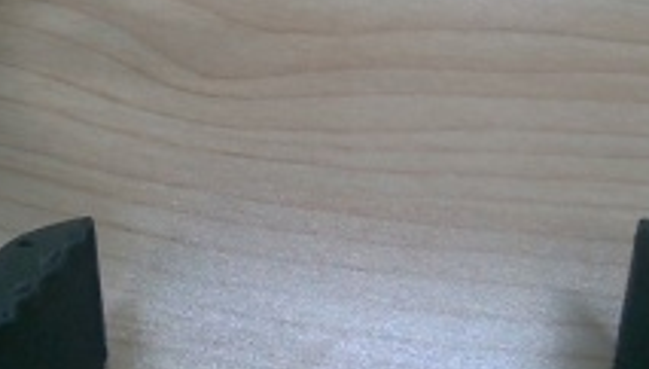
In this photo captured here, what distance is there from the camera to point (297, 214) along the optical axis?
115 mm

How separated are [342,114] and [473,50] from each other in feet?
0.102

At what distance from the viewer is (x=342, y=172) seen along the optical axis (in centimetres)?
12.0

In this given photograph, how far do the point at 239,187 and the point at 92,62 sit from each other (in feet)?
0.138

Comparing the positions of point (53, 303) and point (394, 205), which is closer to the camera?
point (53, 303)

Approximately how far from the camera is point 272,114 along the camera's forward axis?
12.6 centimetres

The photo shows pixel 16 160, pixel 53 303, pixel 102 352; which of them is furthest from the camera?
pixel 16 160

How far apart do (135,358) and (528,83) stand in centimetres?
8.9

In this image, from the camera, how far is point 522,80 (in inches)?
5.20

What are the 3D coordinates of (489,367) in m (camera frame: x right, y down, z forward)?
(0.026, 0.029, 0.103)

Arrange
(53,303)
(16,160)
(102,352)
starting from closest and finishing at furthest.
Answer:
(53,303) → (102,352) → (16,160)

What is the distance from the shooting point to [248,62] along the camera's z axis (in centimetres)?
13.3

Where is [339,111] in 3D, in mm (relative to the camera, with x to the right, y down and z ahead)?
(3, -14, 127)

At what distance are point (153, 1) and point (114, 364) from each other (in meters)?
0.078

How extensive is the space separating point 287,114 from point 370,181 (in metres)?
0.021

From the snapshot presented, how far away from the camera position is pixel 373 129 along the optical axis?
0.410ft

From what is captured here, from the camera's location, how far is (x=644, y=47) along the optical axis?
0.137m

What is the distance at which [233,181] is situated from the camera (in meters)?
0.119

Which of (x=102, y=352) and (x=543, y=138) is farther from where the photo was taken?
(x=543, y=138)

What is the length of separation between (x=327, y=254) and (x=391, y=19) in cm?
5.5

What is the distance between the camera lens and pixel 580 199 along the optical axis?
0.389ft

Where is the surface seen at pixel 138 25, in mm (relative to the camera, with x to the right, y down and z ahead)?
(-38, -33, 137)
